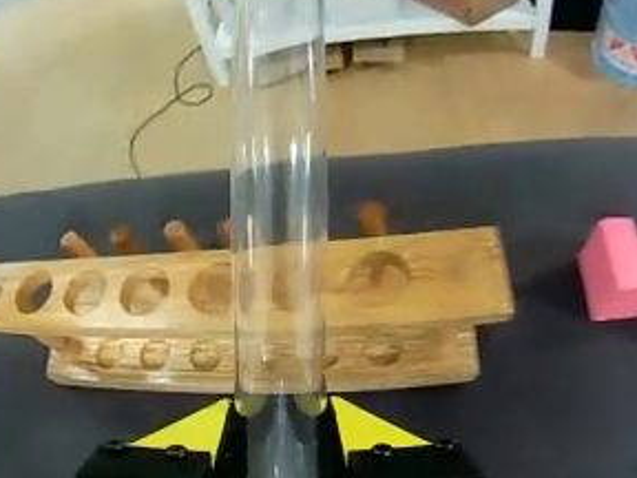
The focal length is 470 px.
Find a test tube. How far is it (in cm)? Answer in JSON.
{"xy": [282, 160], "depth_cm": 10.6}
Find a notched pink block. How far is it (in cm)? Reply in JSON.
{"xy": [615, 266], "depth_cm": 19.0}
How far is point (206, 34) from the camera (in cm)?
143.4
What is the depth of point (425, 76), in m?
1.44
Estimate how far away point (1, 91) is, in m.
2.09
